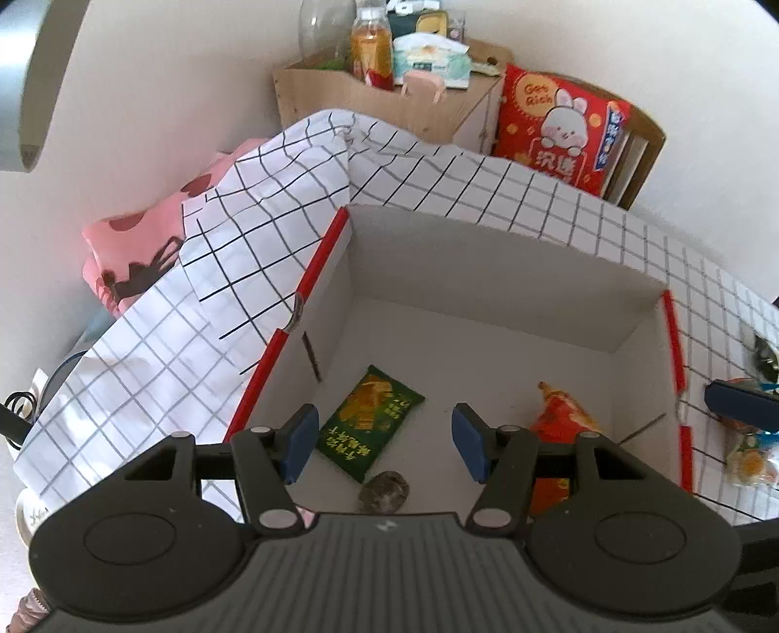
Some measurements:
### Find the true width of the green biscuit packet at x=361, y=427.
Something like 4.6 cm.

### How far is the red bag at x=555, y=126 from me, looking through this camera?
The red bag at x=555, y=126 sits about 76.0 cm away.

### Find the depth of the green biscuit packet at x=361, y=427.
I'd estimate 26.9 cm.

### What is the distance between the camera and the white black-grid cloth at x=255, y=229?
About 37.5 cm from the camera.

